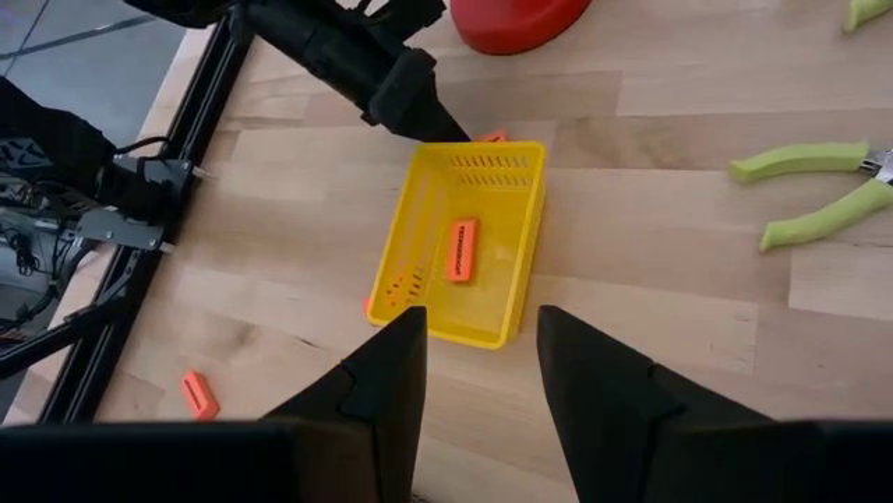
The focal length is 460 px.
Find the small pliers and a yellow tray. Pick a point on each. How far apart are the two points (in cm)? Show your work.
Small pliers: at (823, 155), depth ~ 28.4 cm
Yellow tray: at (472, 180), depth ~ 39.3 cm
Gap in the image plane ~ 21.6 cm
Depth gap = 39.3 - 28.4 = 10.9 cm
Straight-line distance = sqrt(gap in the image plane**2 + depth gap**2) = sqrt(21.6**2 + 10.9**2) = 24.2 cm
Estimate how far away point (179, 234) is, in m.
0.587
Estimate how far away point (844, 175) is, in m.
0.291
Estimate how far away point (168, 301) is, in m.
0.551
